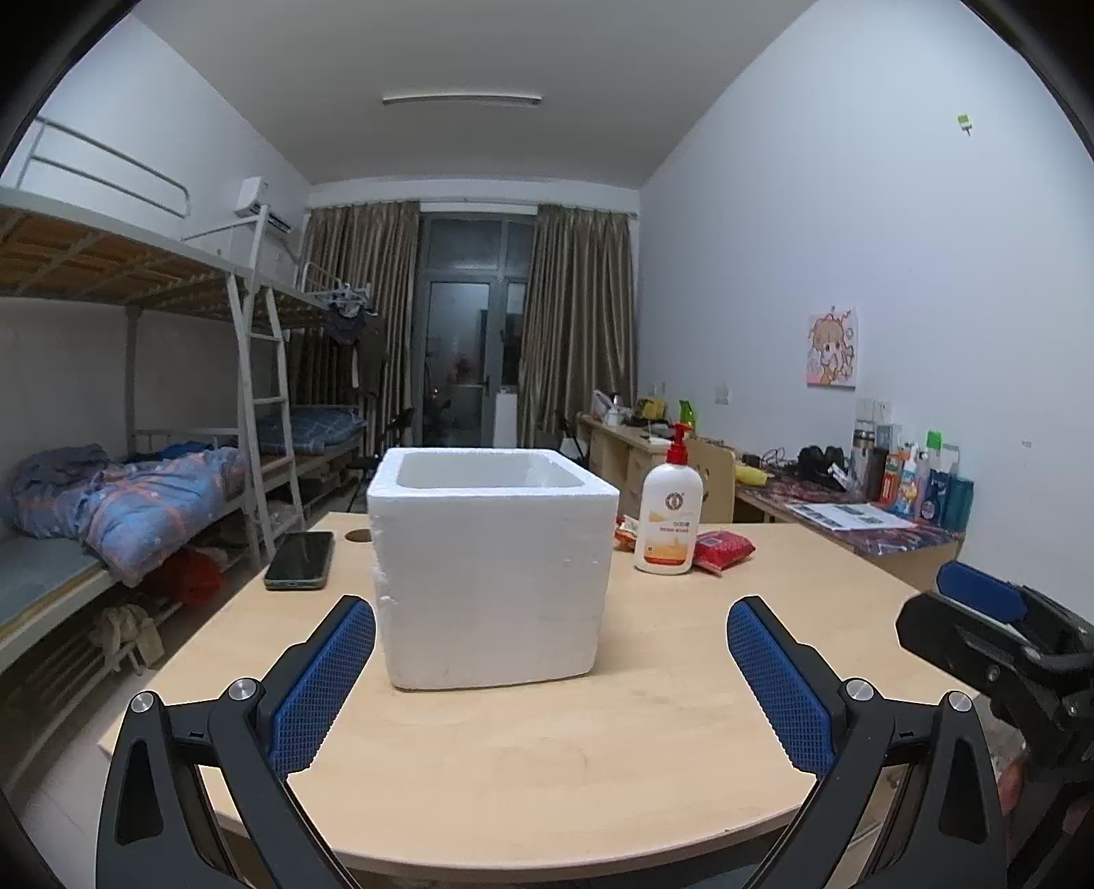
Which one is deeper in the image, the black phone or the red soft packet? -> red soft packet
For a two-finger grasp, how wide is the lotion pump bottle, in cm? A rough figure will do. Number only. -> 8
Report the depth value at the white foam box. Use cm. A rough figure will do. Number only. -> 28
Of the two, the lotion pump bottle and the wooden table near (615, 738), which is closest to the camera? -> wooden table
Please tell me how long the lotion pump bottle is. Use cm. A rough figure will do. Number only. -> 20
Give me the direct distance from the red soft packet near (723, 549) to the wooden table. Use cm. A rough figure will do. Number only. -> 36
